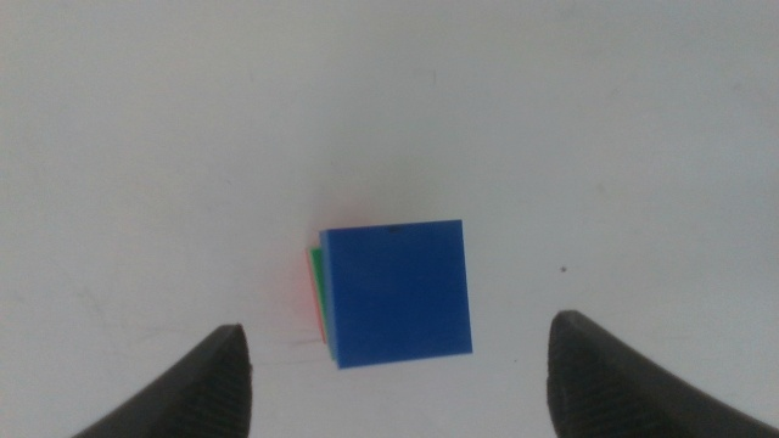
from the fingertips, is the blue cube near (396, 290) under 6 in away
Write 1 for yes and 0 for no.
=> 1
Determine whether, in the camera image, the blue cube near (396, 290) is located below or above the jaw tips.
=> above
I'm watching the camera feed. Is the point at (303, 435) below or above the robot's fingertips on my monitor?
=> below
